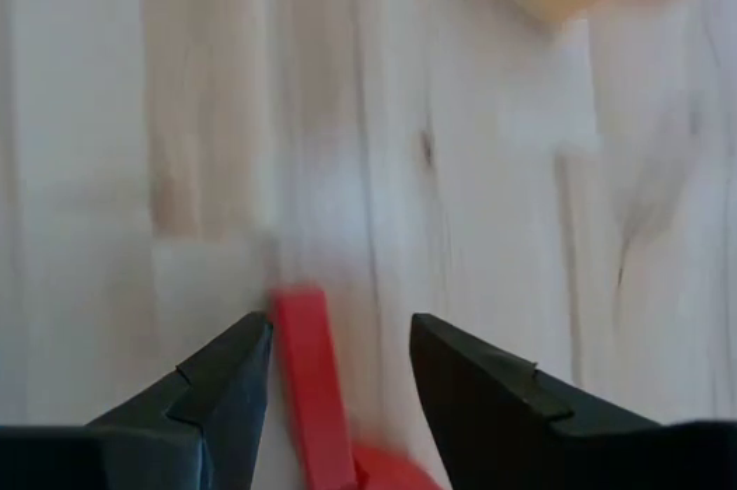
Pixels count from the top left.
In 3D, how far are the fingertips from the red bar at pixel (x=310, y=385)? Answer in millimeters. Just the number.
34
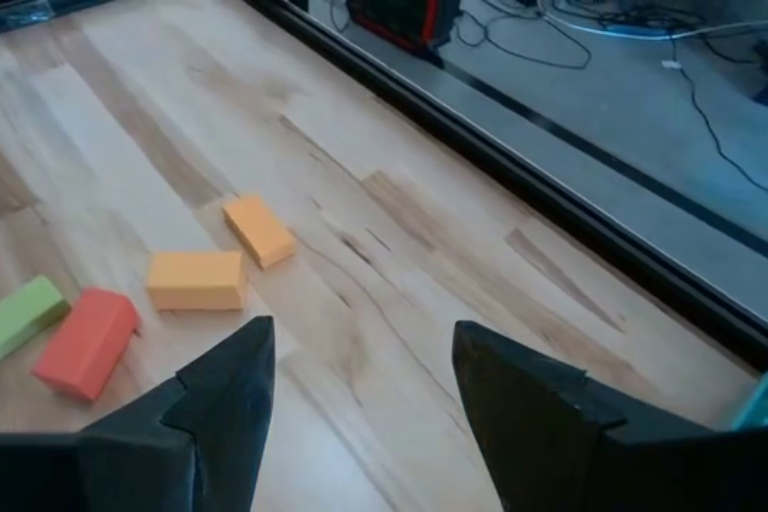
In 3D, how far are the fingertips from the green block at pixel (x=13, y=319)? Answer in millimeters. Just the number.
282
